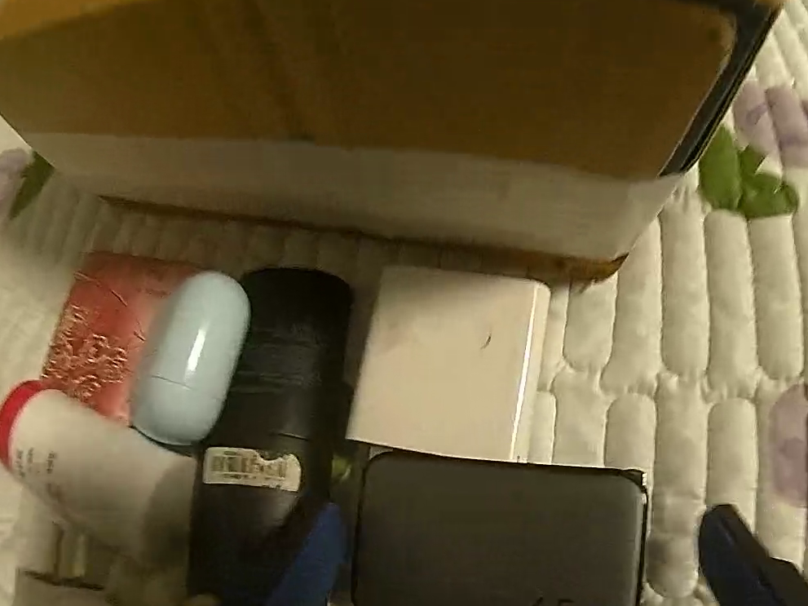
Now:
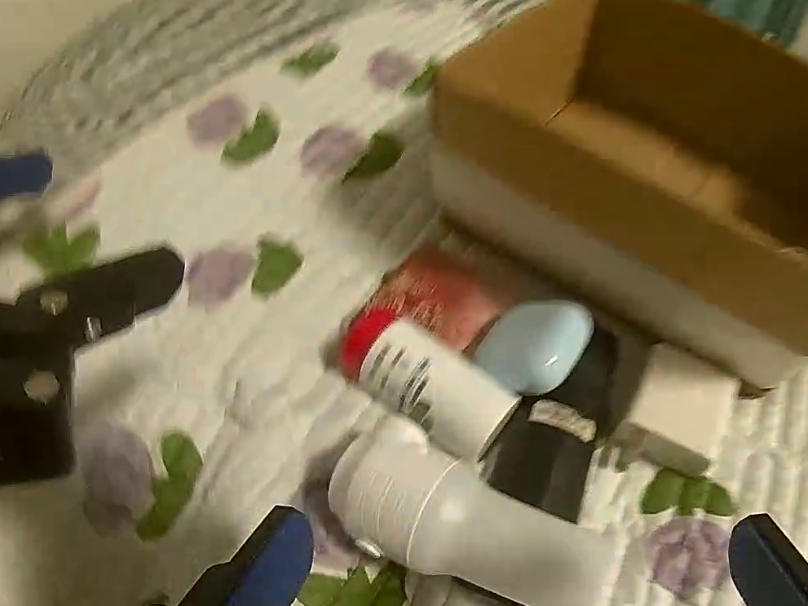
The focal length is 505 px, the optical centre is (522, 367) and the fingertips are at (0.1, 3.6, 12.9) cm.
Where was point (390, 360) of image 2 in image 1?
[26, 465]
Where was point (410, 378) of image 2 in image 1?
[50, 482]
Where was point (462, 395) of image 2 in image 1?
[100, 484]
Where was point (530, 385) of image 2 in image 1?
[166, 432]
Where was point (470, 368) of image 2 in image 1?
[114, 432]
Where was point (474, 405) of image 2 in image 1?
[113, 500]
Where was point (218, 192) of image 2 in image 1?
out of view
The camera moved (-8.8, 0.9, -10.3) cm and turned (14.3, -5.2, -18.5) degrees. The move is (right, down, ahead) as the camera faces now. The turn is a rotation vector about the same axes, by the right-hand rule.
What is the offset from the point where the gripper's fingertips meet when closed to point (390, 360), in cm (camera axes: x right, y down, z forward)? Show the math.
In image 1: (26, 465)
Lens distortion: too large to triangulate
Depth ≈ 20.2 cm
Right of the camera = (x - centre x) × depth / focal length = (390 - 522) × 20.2 / 505 = -5.3 cm
Down from the camera = (y - centre y) × depth / focal length = (360 - 367) × 20.2 / 505 = -0.3 cm
From the fingertips = (right, down, depth) - fingertips = (-5.3, -0.3, 20.2) - (0.1, 3.6, 12.9) = (-5.4, -3.9, 7.3) cm
Is that point where the fingertips would close? no
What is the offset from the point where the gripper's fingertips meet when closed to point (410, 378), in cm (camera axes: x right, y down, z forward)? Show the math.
In image 1: (50, 482)
Lens distortion: too large to triangulate
Depth ≈ 20.1 cm
Right of the camera = (x - centre x) × depth / focal length = (410 - 522) × 20.1 / 505 = -4.5 cm
Down from the camera = (y - centre y) × depth / focal length = (378 - 367) × 20.1 / 505 = 0.4 cm
From the fingertips = (right, down, depth) - fingertips = (-4.5, 0.4, 20.1) - (0.1, 3.6, 12.9) = (-4.6, -3.2, 7.2) cm
Is that point where the fingertips would close? no
